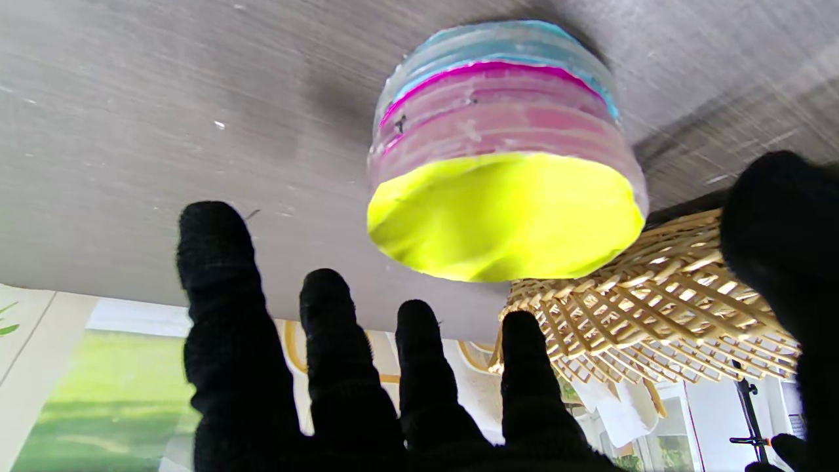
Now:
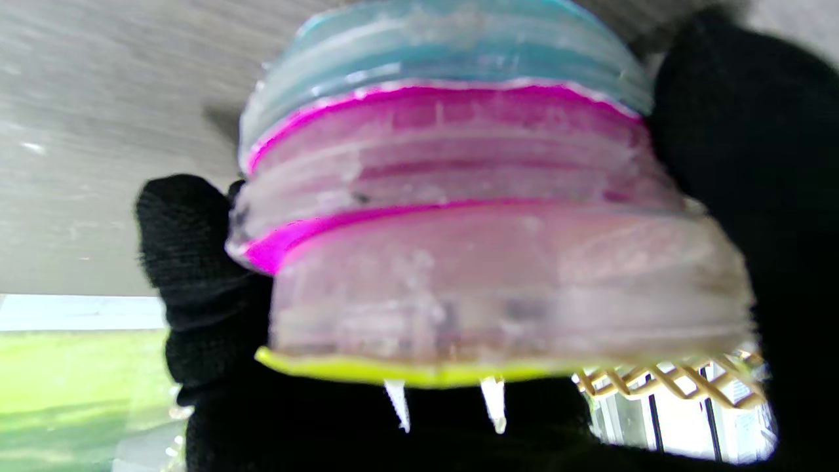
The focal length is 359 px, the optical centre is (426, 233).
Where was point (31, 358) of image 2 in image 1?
[109, 355]
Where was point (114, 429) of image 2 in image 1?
[167, 427]
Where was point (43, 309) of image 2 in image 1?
[126, 314]
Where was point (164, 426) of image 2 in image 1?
hidden
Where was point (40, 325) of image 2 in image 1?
[121, 328]
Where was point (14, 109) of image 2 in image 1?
[227, 95]
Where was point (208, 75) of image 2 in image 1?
[338, 73]
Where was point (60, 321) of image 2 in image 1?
[137, 326]
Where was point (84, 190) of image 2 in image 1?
[230, 165]
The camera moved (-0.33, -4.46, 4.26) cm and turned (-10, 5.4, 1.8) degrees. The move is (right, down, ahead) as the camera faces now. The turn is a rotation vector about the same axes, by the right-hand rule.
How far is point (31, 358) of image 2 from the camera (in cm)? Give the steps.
Same point in image 1: (109, 355)
Lens distortion: too large to triangulate
Estimated depth ≈ 37.2 cm
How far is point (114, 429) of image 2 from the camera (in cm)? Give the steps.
Same point in image 1: (167, 427)
Lens distortion: small
Without the rotation = (167, 427) rotated by (10, -5.4, -1.8) degrees = (141, 371)
Parallax in y = 371 - 429 = -58 px
Pixels from centre = 371 - 233 = 138 px
Depth = (focal length * move down - pixels from centre * move ahead) / parallax = (359 * (-4.46) - 138 * 4.26) / (-58) = (-1601.14 - 587.88) / (-58) = -2189.02 / (-58) = 37.7 cm
